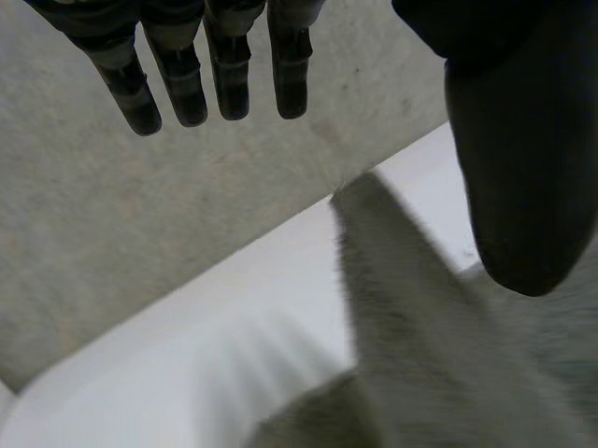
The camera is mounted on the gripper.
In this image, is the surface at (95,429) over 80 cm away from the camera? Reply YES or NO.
NO
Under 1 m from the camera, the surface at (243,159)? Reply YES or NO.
YES
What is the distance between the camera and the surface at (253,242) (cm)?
~61.4 cm
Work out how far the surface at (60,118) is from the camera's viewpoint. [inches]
~19.1 in
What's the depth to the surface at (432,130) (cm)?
~73.4 cm
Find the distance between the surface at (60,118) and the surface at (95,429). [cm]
~38.7 cm
